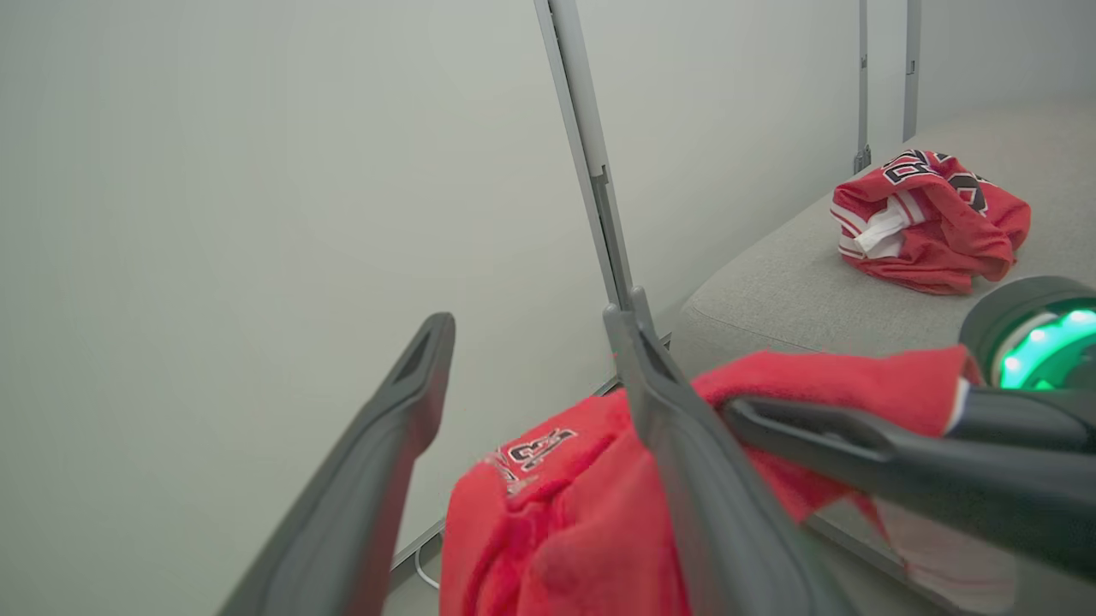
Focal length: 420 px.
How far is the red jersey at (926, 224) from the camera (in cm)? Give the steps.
Physical size ≈ 14.4 cm
Opposite edges: (906, 286), (949, 155)
Size in pixels = √((949 − 906)² + (286 − 155)²) = 138 px
Depth = focal length × physical size ÷ size in pixels = 420 × 14.4 ÷ 138 = 43.8 cm
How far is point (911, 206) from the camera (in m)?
0.42
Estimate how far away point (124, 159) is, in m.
0.41
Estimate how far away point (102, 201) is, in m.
0.40
